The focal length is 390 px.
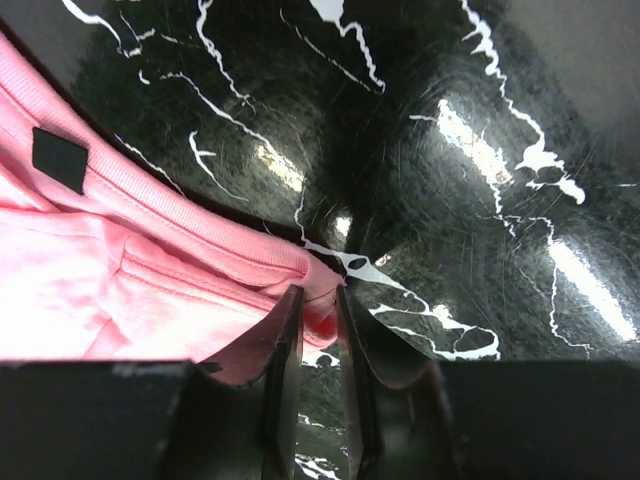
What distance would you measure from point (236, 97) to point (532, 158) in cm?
8.7

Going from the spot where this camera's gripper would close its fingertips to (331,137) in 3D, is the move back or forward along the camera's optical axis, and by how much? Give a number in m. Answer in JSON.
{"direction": "back", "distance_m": 0.033}

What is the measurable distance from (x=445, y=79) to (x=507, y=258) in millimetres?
66

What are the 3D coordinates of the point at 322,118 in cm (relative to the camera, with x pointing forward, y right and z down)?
(11.3, 0.0, -3.6)

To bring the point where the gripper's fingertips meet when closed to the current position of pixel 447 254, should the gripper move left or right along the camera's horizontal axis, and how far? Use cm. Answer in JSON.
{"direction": "right", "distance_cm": 4.5}

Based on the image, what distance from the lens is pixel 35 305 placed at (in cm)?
17.0

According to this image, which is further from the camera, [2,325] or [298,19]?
[2,325]

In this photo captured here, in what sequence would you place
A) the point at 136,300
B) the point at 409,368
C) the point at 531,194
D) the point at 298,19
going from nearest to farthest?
the point at 409,368 < the point at 298,19 < the point at 531,194 < the point at 136,300

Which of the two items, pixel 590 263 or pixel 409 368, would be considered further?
pixel 590 263

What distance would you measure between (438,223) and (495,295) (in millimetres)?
40

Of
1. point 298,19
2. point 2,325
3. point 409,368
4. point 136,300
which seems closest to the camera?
point 409,368

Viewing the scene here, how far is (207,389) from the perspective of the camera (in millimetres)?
42

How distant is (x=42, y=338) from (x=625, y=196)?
9.54 inches

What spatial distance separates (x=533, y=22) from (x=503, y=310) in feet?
0.323

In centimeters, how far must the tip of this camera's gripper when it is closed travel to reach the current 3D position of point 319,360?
4.8

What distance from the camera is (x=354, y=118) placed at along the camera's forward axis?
4.39 inches

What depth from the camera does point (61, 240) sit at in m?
0.147

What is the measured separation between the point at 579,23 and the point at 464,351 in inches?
4.85

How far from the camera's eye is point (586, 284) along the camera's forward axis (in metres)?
0.137

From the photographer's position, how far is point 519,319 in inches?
5.93

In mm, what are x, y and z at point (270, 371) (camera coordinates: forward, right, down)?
(85, -12, 28)

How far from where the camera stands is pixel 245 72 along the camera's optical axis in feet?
0.352

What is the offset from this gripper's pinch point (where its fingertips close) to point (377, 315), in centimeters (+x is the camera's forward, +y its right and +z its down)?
(1.0, 2.3, 1.0)

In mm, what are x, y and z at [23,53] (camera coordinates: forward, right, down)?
(112, -87, -55)

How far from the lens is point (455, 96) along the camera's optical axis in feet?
0.342

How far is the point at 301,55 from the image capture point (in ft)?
0.338
